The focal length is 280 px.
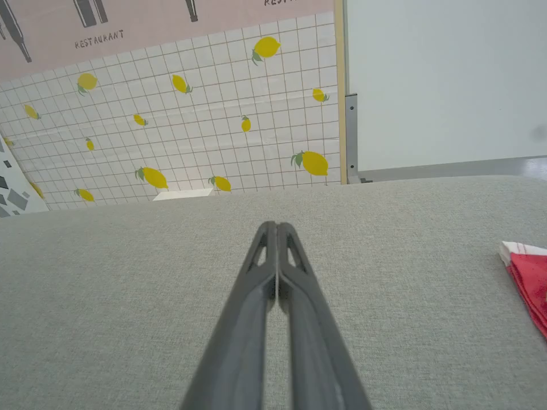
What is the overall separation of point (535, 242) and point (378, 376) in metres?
0.214

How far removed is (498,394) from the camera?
0.164 metres

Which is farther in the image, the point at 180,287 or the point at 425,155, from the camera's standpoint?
the point at 425,155

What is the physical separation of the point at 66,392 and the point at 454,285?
1.026 feet

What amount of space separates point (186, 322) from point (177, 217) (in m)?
0.194

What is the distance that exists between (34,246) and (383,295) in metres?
0.461

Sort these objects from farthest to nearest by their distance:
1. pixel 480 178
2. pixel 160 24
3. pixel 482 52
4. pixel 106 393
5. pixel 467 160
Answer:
1. pixel 467 160
2. pixel 482 52
3. pixel 160 24
4. pixel 480 178
5. pixel 106 393

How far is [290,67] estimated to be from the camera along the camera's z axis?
2.542 feet

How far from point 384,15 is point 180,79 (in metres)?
0.635

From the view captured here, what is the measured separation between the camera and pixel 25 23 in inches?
30.99

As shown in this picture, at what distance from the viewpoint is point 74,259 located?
34.2cm

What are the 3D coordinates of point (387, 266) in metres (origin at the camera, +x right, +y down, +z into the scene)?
(0.105, 0.056, 0.261)

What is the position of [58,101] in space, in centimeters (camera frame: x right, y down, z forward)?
(-71.7, -34.6, 90.6)

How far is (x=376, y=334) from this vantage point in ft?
0.673

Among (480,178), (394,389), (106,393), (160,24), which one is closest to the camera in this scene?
(394,389)

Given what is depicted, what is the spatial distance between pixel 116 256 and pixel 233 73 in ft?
2.116

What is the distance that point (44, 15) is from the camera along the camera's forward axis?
0.772 metres

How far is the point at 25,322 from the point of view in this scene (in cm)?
26.2

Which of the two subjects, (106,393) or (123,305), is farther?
(123,305)

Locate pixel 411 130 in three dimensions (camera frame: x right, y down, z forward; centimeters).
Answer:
(48.3, -26.0, 99.0)

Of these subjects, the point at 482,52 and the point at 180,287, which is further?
the point at 482,52

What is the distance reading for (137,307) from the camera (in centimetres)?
25.9

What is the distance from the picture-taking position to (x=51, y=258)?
0.354 metres
